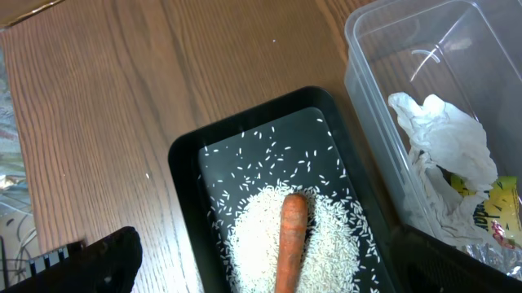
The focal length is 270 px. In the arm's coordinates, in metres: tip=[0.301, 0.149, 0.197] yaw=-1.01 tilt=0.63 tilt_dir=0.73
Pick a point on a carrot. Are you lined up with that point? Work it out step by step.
Carrot: pixel (294, 212)
Where the gripper would land if it went straight down: (283, 208)
Error right in the image ≈ 0.012 m
Error up in the image ≈ -0.004 m
Image right, in the arm's axes = (cos(yaw), sin(yaw)) = (cos(-1.01), sin(-1.01)) = (0.532, -0.847)
Image up, in the arm's axes = (-sin(yaw), cos(yaw)) = (0.847, 0.532)
Move = error right * image right + error up * image up = 0.012 * (0.532, -0.847) + (-0.004) * (0.847, 0.532) = (0.003, -0.012) m
Goal = tip + move = (0.301, 0.149) + (0.003, -0.012) = (0.304, 0.137) m
Length of the move = sqrt(0.003^2 + (-0.012)^2) = 0.012 m
Lined up (within 0.02 m)? 0.012 < 0.02, so yes
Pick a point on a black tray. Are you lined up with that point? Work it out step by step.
Black tray: pixel (290, 113)
Where the gripper would land if it went straight down: (283, 208)
Error right in the image ≈ 0.008 m
Error up in the image ≈ 0.107 m
Image right, in the arm's axes = (cos(yaw), sin(yaw)) = (cos(-1.01), sin(-1.01)) = (0.532, -0.847)
Image up, in the arm's axes = (-sin(yaw), cos(yaw)) = (0.847, 0.532)
Move = error right * image right + error up * image up = 0.008 * (0.532, -0.847) + 0.107 * (0.847, 0.532) = (0.095, 0.050) m
Goal = tip + move = (0.301, 0.149) + (0.095, 0.050) = (0.396, 0.199) m
Length of the move = sqrt(0.095^2 + 0.050^2) = 0.107 m
Lined up (within 0.02 m)? 0.107 >= 0.02, so no
